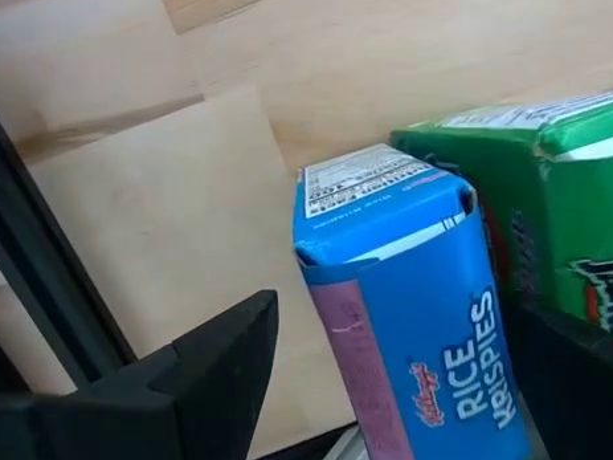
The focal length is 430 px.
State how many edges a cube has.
12 edges
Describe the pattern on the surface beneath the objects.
Light wood grain with some darker brown patches
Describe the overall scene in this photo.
Two small cereal boxes, one blue and one green, sit side by side over a light wooden surface. Dark gripper fingers reach in from the bottom of the view, on either side of the blue box.
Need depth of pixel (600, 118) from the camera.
82 mm
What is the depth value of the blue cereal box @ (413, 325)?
84 mm
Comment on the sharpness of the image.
Slightly soft, but the large lettering is readable
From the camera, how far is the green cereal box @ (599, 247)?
87 mm
